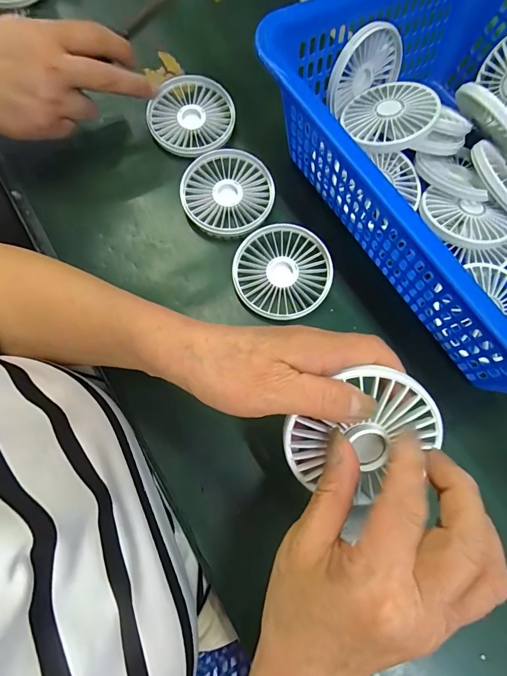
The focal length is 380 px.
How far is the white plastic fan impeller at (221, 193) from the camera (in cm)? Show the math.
Edge pixels: (179, 192), (275, 192)
Real span ≈ 9.3 cm
Span in pixels = 275 - 179 = 96 px
Depth = focal length × real span / span in pixels = 380 × 9.3 / 96 = 36.8 cm
